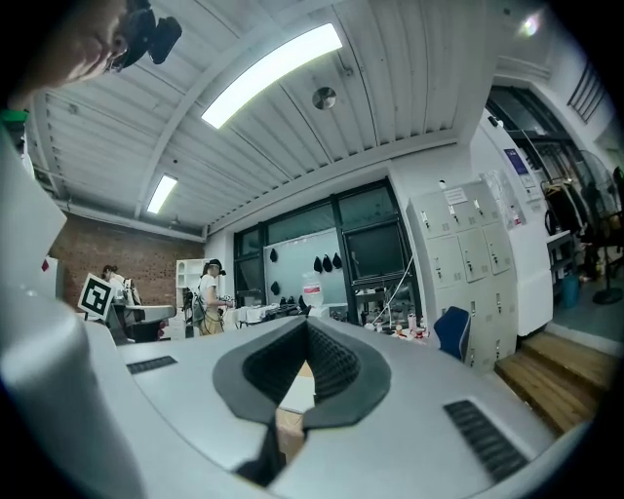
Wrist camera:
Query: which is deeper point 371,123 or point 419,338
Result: Point 371,123
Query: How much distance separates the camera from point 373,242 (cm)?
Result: Approx. 214 cm
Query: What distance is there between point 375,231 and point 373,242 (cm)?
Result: Approx. 17 cm
